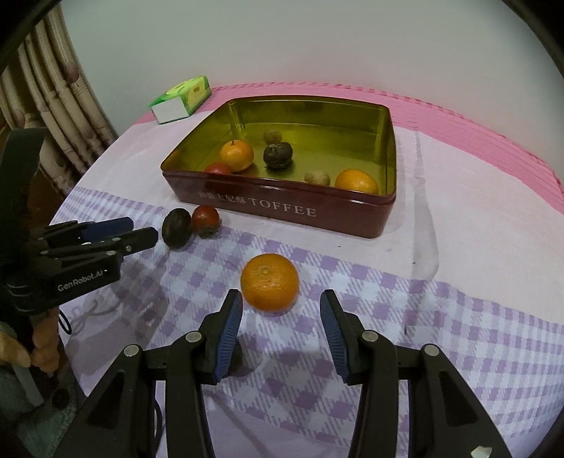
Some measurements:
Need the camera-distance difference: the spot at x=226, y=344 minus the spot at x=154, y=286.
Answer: -10.3 centimeters.
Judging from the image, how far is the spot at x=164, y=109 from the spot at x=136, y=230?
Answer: 38.4 centimeters.
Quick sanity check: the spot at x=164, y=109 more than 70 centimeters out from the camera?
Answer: No.
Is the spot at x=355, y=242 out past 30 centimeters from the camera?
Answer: No.
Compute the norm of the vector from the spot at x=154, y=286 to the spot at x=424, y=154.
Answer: 35.8 centimeters.
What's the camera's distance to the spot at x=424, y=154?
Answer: 22.9 centimeters.
